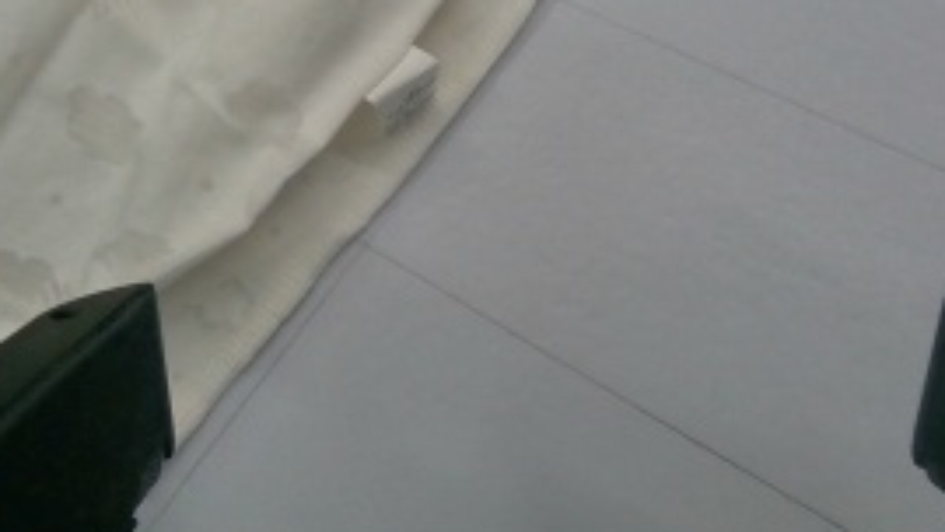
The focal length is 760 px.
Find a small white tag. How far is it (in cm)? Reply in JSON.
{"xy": [404, 89], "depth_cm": 18.3}
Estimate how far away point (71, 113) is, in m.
0.169
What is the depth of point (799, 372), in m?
0.169
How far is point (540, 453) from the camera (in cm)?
16.5
